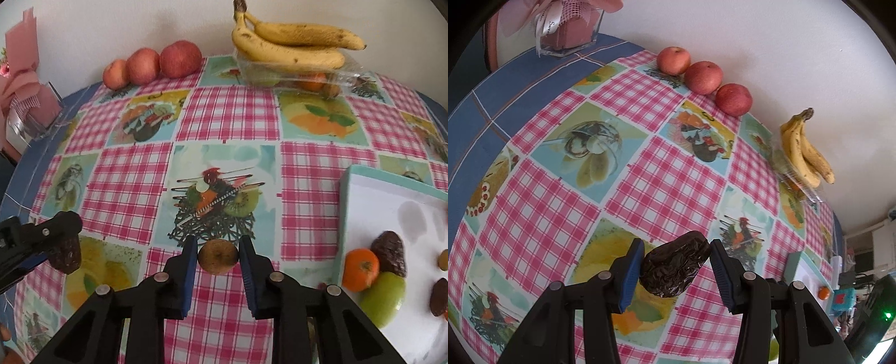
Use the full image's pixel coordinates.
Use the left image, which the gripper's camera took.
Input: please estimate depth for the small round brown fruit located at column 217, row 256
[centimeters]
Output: 11.2 centimeters.
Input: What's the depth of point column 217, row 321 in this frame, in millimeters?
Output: 128 millimeters.
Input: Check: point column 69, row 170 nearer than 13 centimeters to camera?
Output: No.
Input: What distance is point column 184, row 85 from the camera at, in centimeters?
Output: 29.5 centimeters.
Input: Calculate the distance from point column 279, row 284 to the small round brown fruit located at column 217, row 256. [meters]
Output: 0.050 meters.
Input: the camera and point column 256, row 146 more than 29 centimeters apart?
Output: No.
